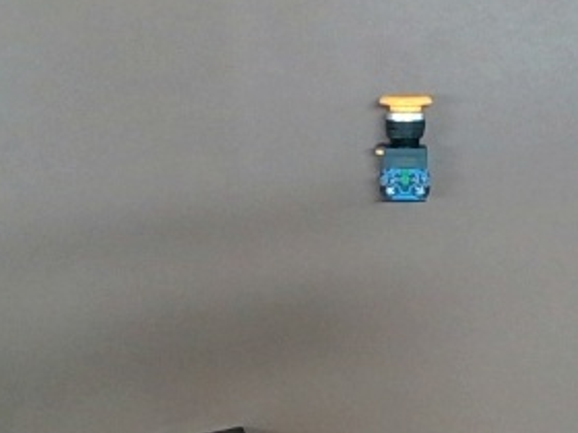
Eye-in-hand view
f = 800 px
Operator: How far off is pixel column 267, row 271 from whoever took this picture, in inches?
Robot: 24.8 in
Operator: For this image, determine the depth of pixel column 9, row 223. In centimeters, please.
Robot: 65.4 cm
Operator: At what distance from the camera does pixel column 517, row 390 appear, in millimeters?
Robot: 615 mm
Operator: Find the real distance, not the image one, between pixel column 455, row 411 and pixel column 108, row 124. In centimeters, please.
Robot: 35.0 cm
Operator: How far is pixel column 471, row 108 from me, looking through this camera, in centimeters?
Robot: 58.6 cm
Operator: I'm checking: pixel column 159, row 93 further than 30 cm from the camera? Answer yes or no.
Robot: yes
